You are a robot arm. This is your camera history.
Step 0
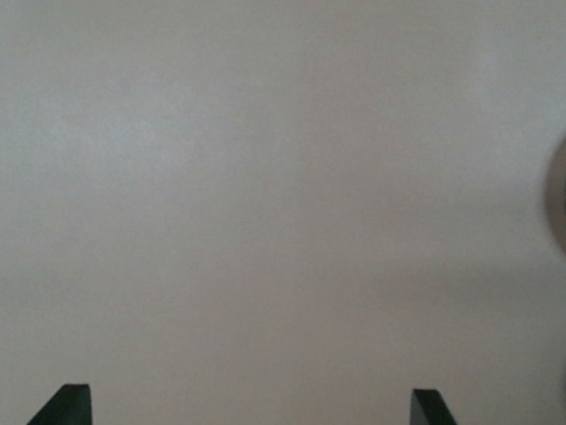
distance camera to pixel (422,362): 0.600m
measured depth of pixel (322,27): 0.577m
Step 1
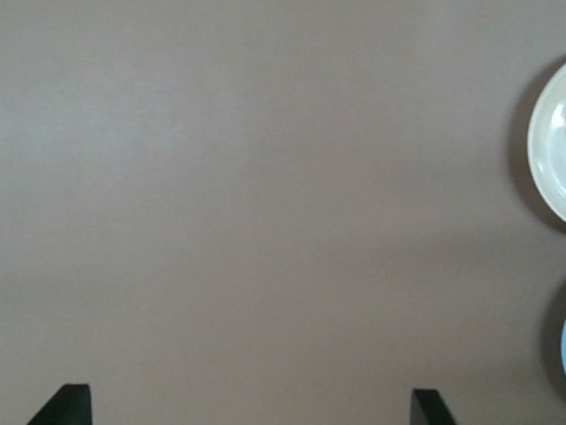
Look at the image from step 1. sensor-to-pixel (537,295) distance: 0.575m
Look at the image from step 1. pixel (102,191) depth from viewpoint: 0.576m
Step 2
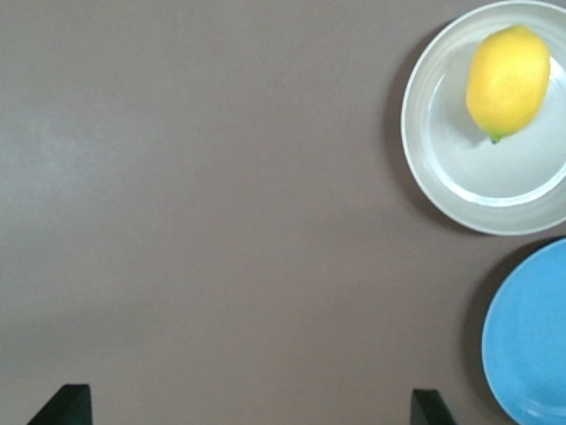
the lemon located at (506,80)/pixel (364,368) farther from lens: pixel (364,368)
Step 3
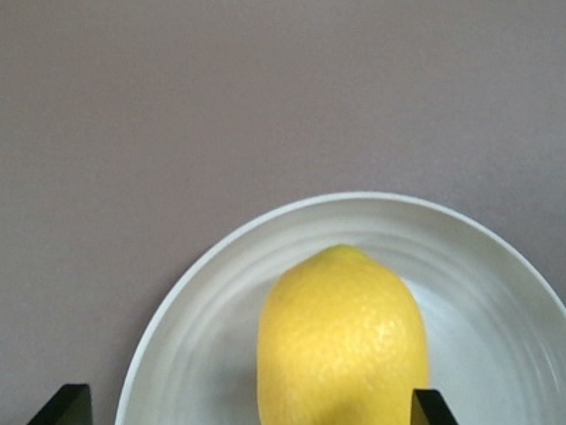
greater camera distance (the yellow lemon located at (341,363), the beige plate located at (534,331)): the beige plate
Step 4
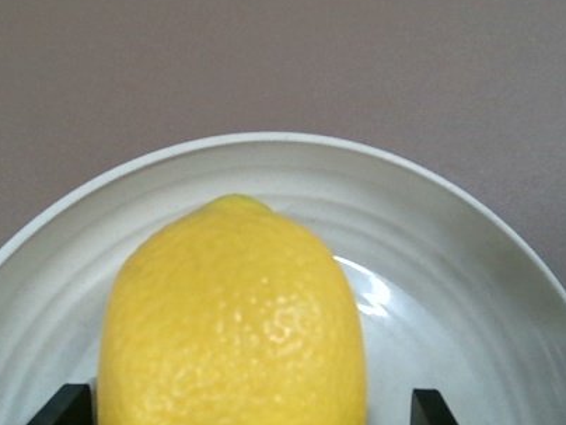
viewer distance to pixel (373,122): 0.200m
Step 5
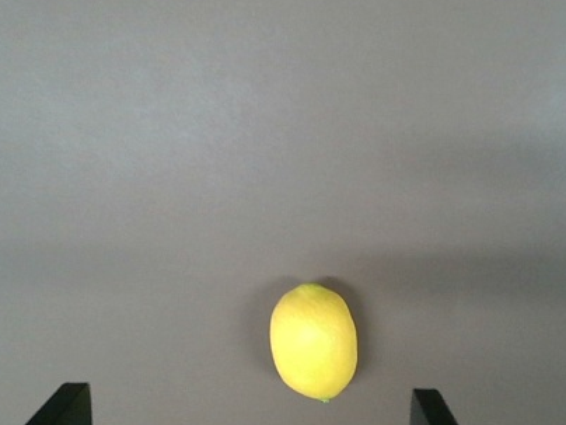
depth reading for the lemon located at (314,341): 0.373m
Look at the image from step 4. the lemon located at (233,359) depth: 0.103m
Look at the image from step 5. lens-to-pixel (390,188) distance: 0.413m
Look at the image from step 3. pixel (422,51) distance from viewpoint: 0.274m
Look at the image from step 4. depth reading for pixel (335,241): 0.170m
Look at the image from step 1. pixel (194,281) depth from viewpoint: 0.584m
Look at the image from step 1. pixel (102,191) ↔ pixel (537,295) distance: 0.475m
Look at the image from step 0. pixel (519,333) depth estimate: 0.592m
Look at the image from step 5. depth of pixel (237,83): 0.413m
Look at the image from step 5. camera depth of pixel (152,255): 0.439m
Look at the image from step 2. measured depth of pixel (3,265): 0.489m
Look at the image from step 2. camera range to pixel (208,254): 0.493m
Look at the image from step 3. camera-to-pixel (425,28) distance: 0.277m
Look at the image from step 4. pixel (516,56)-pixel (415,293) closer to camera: pixel (415,293)
